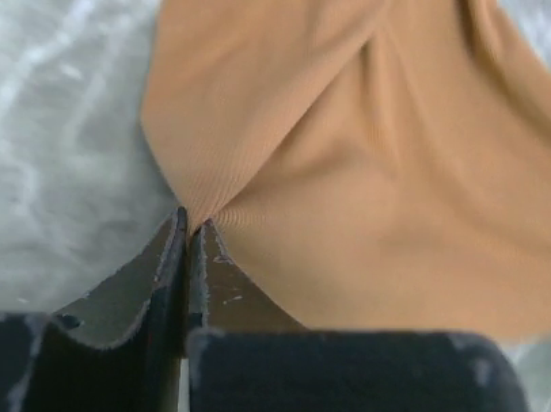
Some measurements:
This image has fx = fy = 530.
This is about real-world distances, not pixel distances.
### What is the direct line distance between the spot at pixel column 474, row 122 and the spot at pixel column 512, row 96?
Somewhere around 2.8cm.

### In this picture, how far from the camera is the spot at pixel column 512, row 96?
The camera is 31.9cm from the spot at pixel column 512, row 96.

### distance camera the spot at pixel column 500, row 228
Close to 31.6cm.

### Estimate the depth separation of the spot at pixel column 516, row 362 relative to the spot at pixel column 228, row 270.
It's 28.6cm deeper.

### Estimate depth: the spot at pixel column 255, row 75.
Approximately 24.5cm.

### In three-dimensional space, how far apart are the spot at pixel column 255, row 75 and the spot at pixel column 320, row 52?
They're about 3.5cm apart.

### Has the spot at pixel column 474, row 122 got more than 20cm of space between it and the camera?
Yep

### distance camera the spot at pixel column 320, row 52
I'd say 25.5cm.

